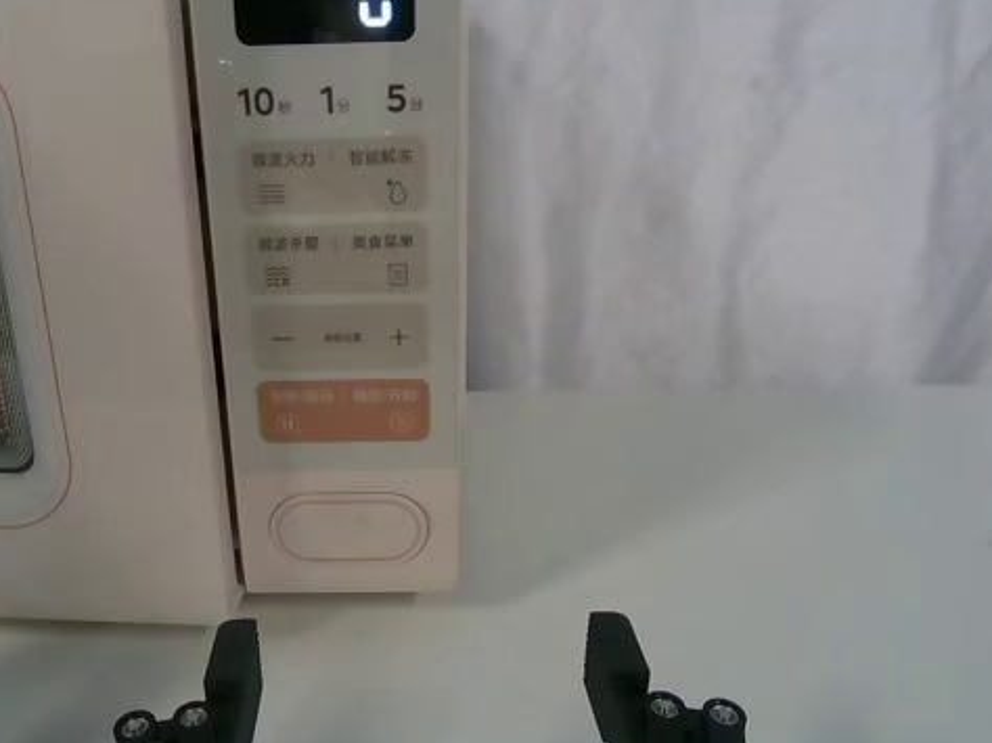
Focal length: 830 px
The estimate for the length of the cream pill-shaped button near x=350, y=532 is 56 mm.
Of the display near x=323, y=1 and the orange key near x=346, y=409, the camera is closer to the display.
